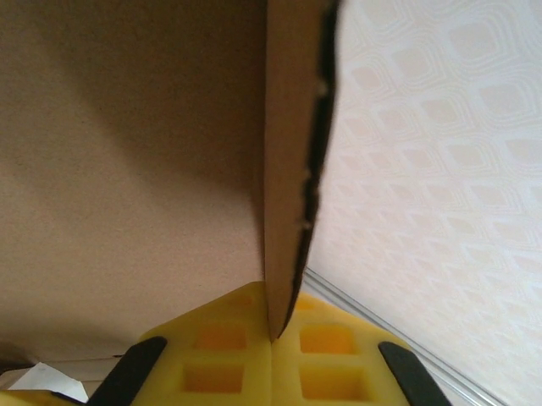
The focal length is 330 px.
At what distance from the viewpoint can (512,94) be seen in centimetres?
22.6

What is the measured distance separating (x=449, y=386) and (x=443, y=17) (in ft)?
2.478

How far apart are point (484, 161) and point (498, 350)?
1.269 feet

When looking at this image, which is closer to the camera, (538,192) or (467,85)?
(467,85)

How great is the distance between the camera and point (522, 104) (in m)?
0.226

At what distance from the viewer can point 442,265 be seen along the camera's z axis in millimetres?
435

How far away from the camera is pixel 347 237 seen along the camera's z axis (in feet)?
1.880

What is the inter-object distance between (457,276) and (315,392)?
44.5 centimetres

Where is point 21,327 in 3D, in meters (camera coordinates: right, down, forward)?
(-0.145, 0.074, 0.191)

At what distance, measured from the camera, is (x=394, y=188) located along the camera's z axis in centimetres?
38.9

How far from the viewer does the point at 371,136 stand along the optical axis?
1.153 ft

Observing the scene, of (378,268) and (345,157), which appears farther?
(378,268)

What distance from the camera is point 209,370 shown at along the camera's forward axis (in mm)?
59

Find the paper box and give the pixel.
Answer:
(128, 169)

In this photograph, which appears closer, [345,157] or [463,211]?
[463,211]

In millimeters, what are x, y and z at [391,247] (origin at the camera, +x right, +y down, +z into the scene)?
(182, 68, 493)

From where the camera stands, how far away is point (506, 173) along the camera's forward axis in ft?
0.894

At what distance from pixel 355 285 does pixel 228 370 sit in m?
0.712
